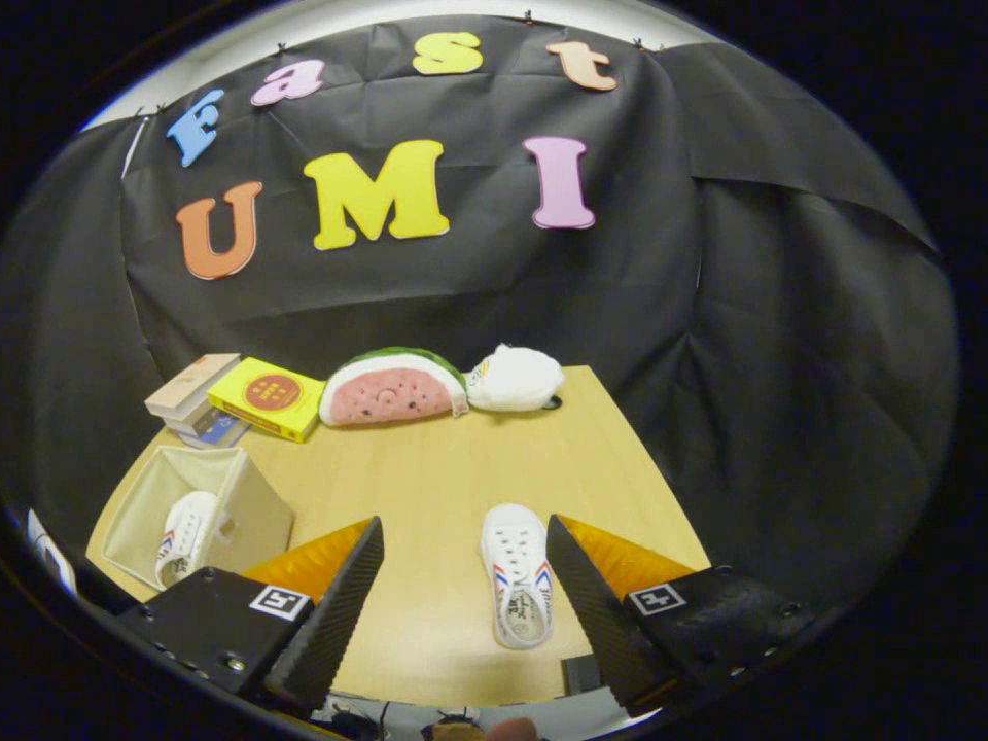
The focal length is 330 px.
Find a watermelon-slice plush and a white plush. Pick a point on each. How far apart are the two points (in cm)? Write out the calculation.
Watermelon-slice plush: at (396, 384), depth ≈ 61.4 cm
White plush: at (516, 379), depth ≈ 61.6 cm
Offset in the image plane ≈ 22.4 cm
Depth offset = 61.6 - 61.4 = 0.2 cm
Total distance = √(offset in the image plane² + depth offset²) = √(22.4² + 0.2²) = 22.4 cm
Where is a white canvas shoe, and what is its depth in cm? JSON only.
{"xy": [516, 562], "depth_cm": 30.3}
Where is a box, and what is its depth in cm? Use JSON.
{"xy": [263, 392], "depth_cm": 62.8}
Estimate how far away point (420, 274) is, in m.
0.812
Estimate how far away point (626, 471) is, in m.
0.475
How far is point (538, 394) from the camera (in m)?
0.623
